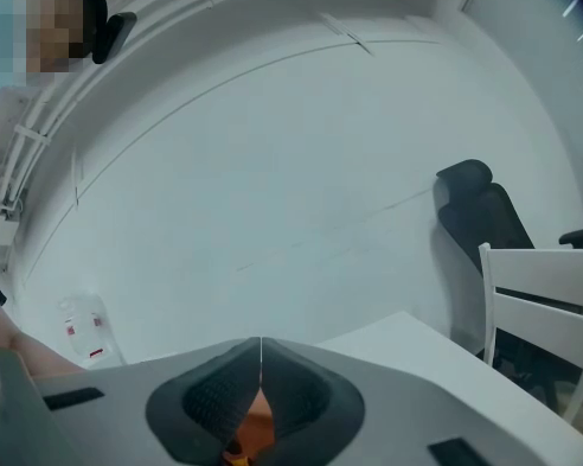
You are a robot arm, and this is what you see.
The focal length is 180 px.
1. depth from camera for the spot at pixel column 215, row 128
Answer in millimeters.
844 millimeters
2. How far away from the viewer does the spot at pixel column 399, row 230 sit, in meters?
0.746 meters
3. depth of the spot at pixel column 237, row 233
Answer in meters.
0.780 meters
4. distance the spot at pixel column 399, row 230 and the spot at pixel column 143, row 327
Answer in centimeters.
145.1 centimeters
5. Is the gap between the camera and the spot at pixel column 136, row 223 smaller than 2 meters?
yes
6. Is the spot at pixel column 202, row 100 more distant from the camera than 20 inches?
yes
